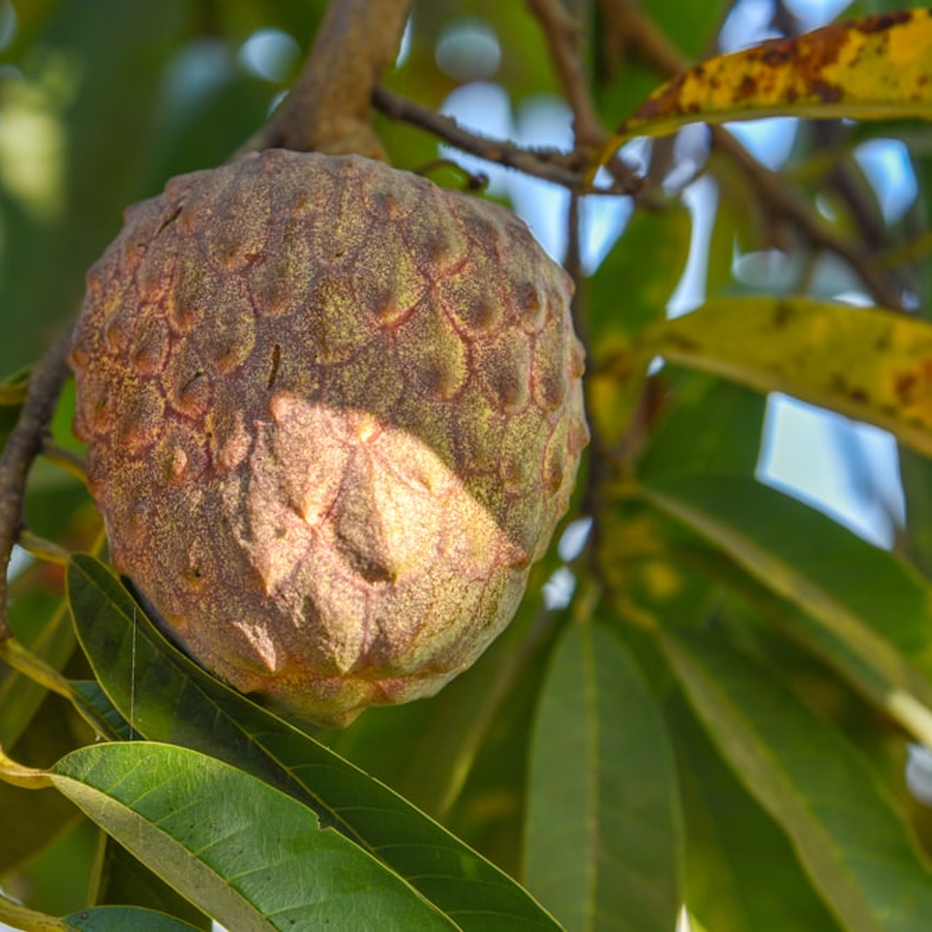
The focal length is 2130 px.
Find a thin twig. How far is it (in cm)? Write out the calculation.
Position in the image: (482, 144)
Edges: (376, 101), (578, 179)
Apparent span = sqrt((578 - 376)**2 + (179 - 101)**2) = 217 px
Physical span ~ 4.0 cm
Distance = focal length * physical span / apparent span = 2130 * 4.0 / 217 = 39.3 cm
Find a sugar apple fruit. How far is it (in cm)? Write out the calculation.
Position in the image: (329, 422)
Edges: (275, 149), (376, 702)
Apparent span = sqrt((376 - 275)**2 + (702 - 149)**2) = 562 px
Physical span ~ 8.9 cm
Distance = focal length * physical span / apparent span = 2130 * 8.9 / 562 = 33.7 cm
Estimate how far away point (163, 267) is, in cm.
35.0
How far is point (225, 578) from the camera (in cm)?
33.4
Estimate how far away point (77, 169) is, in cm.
57.5
